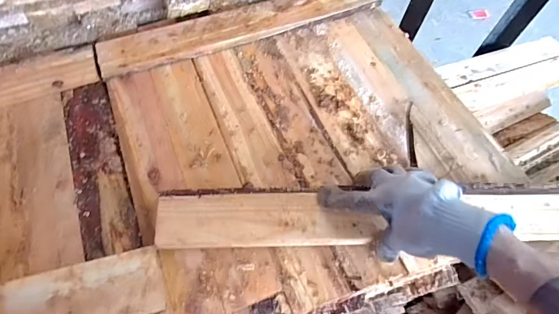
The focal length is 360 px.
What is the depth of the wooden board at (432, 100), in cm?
56.1
